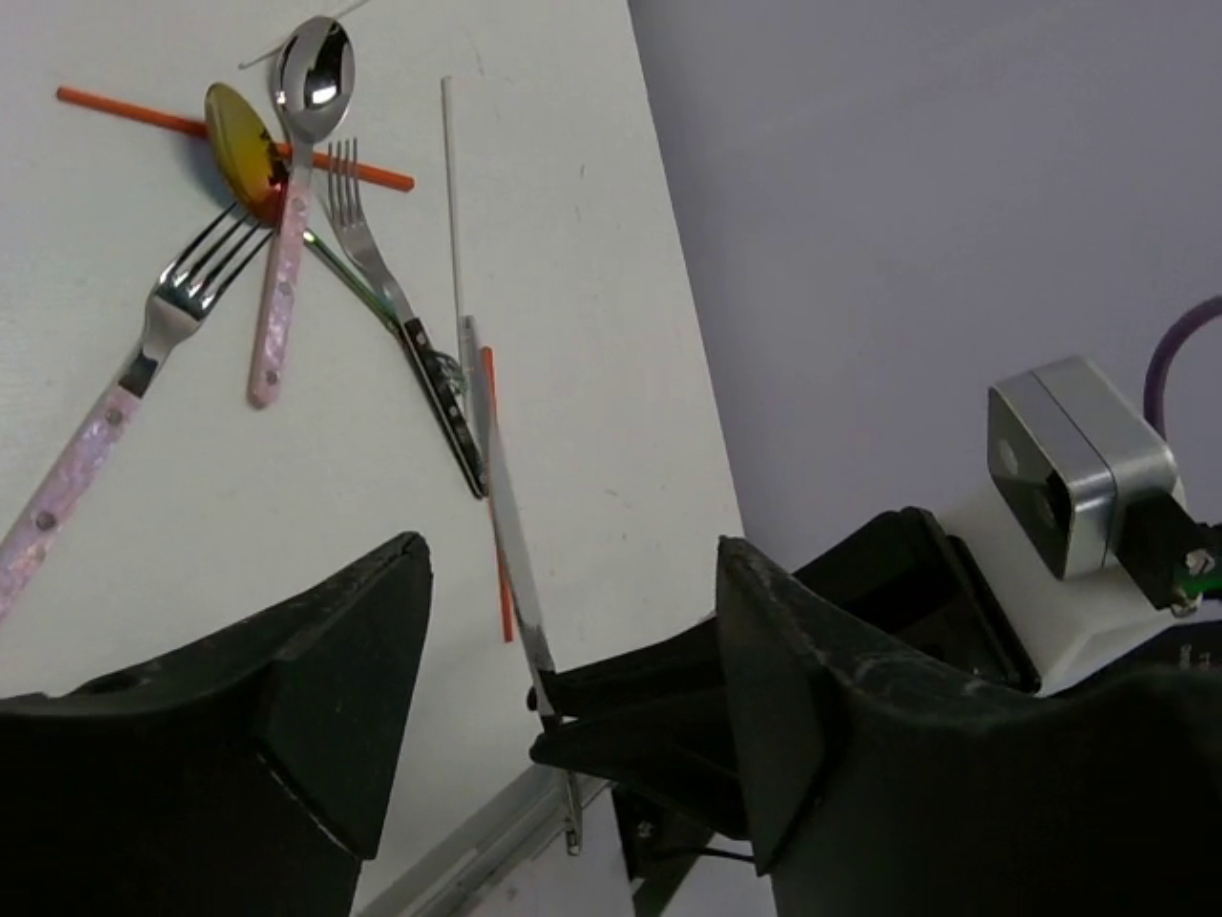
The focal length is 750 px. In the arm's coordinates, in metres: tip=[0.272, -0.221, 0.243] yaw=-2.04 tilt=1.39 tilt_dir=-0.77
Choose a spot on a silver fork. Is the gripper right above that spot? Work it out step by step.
Silver fork: pixel (346, 214)
Spot straight below the gripper: (51, 625)
Offset right in the image ≈ 0.090 m
Offset up in the image ≈ 0.230 m
Image right, in the arm's axes = (cos(yaw), sin(yaw)) = (cos(-2.04), sin(-2.04)) = (-0.452, -0.892)
Image up, in the arm's axes = (-sin(yaw), cos(yaw)) = (0.892, -0.452)
Move = offset right × image right + offset up × image up = 0.090 × (-0.452, -0.892) + 0.230 × (0.892, -0.452) = (0.164, -0.184) m
Goal = tip + move = (0.272, -0.221) + (0.164, -0.184) = (0.436, -0.405) m
Length of the move = √(0.164² + (-0.184)²) = 0.246 m
Lined up (within 0.02 m)? 0.246 ≥ 0.02, so no
